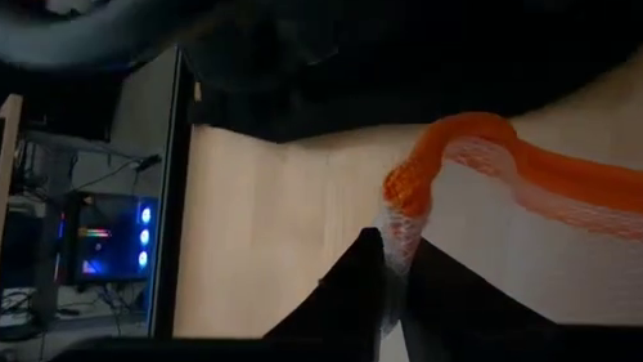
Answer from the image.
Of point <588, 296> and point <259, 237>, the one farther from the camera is point <259, 237>.
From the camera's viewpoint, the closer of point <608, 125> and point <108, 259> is point <608, 125>.
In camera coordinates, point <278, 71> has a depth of thirty centimetres.
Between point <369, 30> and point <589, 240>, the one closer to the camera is point <589, 240>.
